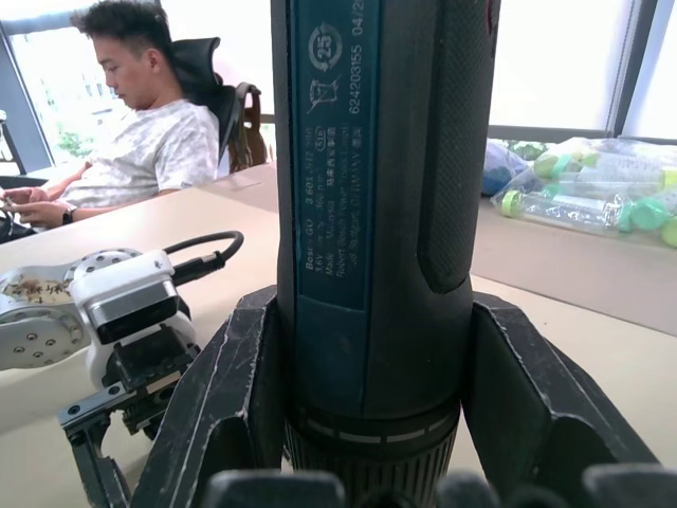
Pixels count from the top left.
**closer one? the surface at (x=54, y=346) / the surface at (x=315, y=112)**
Looking at the surface at (x=54, y=346) and the surface at (x=315, y=112), the camera sits closer to the surface at (x=315, y=112).

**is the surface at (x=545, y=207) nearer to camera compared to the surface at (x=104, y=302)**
No

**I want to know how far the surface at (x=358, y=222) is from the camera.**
Relative to the camera, the surface at (x=358, y=222) sits at a depth of 63 mm.

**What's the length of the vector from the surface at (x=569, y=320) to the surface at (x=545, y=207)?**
In the real scene, the surface at (x=569, y=320) and the surface at (x=545, y=207) are separated by 223 mm, point to point.

